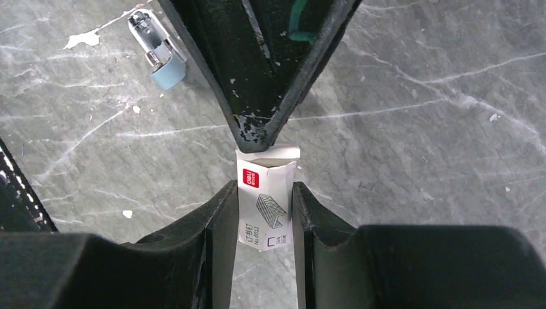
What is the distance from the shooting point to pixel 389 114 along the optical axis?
28.0cm

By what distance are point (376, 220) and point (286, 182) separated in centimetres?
19.8

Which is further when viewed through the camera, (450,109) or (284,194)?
(450,109)

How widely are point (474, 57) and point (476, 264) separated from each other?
320 millimetres

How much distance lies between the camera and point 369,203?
28.8 centimetres

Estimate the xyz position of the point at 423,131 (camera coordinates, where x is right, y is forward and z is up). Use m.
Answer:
(0.148, 0.282, 0.022)

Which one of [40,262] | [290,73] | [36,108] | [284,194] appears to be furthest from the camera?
[36,108]

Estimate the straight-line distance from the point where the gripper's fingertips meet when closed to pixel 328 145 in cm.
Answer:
14.7

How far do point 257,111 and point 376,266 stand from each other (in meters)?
0.07

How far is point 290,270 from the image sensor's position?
0.963ft

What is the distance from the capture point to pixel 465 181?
0.29 metres

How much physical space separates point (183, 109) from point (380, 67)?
200mm

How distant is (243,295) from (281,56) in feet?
0.91

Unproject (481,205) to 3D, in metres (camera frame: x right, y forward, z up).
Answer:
(0.214, 0.290, -0.054)

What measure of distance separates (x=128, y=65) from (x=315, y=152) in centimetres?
20.4

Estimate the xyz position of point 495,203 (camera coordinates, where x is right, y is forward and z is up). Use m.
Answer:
(0.228, 0.290, -0.053)

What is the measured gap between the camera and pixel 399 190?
288 mm

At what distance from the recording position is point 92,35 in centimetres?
26.9

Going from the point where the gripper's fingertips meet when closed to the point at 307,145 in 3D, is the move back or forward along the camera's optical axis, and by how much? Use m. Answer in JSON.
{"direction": "forward", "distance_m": 0.133}

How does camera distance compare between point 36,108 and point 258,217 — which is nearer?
point 258,217

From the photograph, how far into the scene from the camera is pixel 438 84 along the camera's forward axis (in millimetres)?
278

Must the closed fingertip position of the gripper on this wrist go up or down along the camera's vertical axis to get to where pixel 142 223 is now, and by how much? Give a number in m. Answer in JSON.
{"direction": "down", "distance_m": 0.053}

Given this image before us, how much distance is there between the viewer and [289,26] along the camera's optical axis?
84 millimetres

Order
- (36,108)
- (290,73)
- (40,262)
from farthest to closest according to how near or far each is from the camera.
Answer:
(36,108), (290,73), (40,262)

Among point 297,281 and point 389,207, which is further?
point 389,207

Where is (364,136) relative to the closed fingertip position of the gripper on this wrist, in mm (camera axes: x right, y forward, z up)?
(93, 133, 36)

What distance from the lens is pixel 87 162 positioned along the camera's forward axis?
0.919 ft
